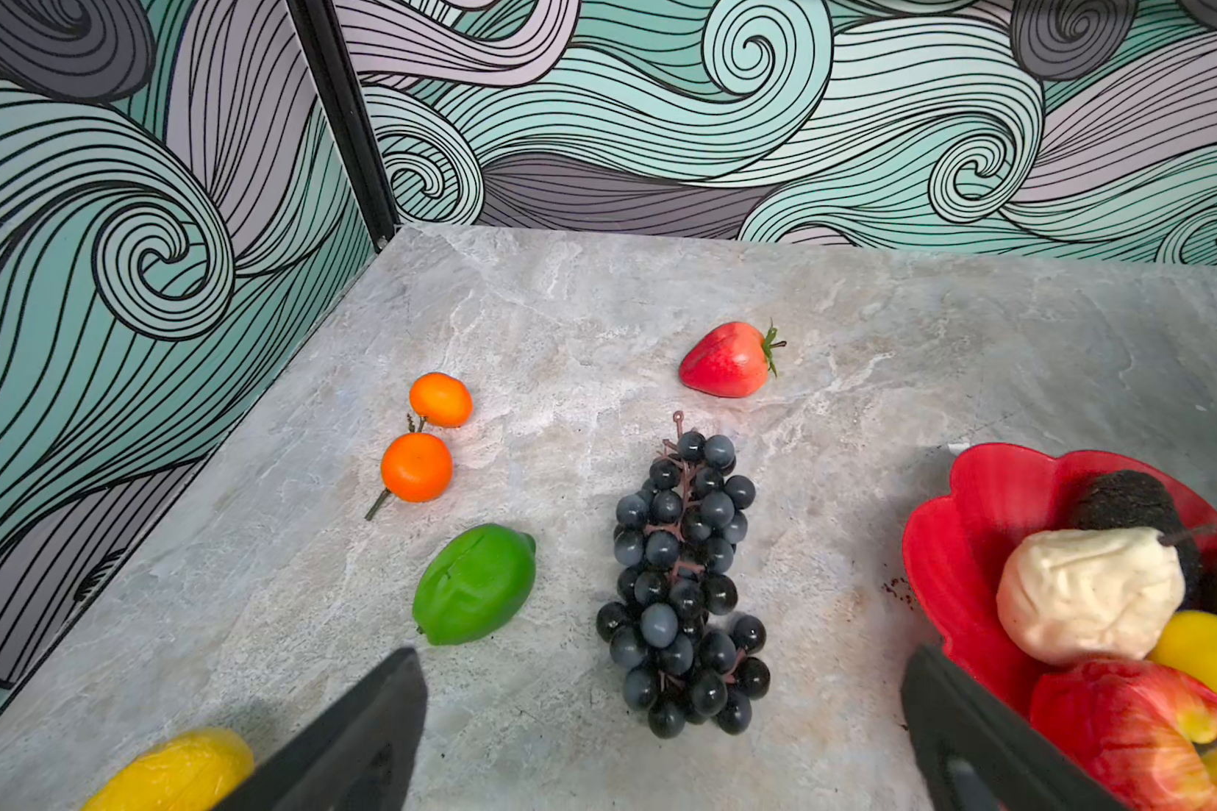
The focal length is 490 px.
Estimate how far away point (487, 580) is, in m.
0.26
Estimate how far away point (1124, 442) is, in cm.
39.5
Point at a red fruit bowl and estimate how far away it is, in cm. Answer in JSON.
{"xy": [1014, 493], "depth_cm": 31.7}
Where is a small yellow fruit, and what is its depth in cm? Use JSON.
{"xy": [190, 769], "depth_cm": 19.2}
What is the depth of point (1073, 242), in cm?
62.8
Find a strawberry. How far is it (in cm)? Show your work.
Position in the image: (725, 368)
Endpoints: (688, 354), (774, 364)
Size in pixels = √((774 - 688)² + (364 - 354)²) = 87 px
Real size ≈ 7.0 cm
Depth = focal length × real size / size in pixels = 490 × 7.0 / 87 = 39.4 cm
